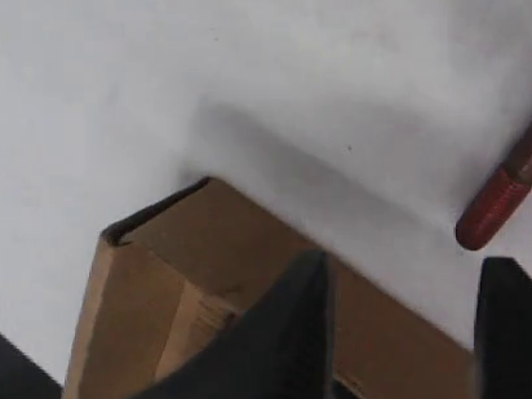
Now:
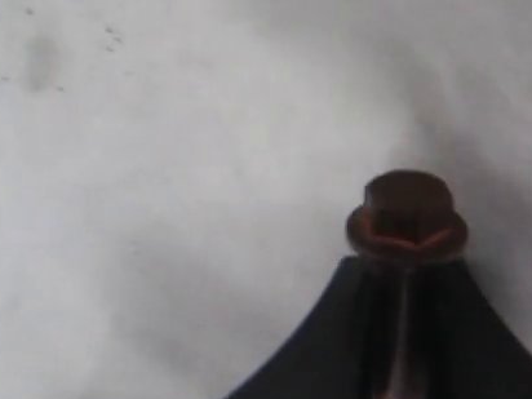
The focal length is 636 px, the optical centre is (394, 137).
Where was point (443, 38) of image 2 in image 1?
out of view
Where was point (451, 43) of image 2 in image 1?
out of view
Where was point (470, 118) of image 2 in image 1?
out of view
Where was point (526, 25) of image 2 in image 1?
out of view
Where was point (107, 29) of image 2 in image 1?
out of view
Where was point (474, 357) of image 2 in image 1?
on the gripper
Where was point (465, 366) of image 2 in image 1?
on the gripper
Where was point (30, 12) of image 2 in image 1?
out of view
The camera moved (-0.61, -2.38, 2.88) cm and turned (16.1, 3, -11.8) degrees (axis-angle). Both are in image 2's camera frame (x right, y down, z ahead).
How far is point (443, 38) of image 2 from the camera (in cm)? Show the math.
Match in image 1: out of view, so can't triangulate
Depth by eye ≈ 12.2 cm
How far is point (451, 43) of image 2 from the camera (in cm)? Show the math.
Match in image 1: out of view, so can't triangulate
Depth by eye ≈ 12.2 cm
